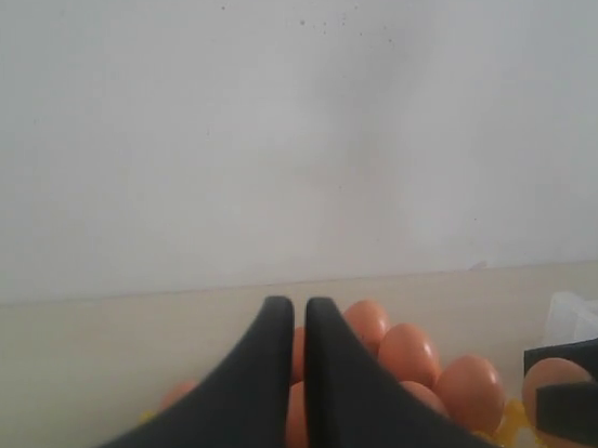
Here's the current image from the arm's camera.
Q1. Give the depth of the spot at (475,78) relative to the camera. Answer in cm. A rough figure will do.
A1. 55 cm.

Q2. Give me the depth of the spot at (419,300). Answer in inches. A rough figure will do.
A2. 23 in.

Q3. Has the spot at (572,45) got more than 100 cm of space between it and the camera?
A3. No.

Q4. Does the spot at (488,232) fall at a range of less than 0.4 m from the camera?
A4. No.

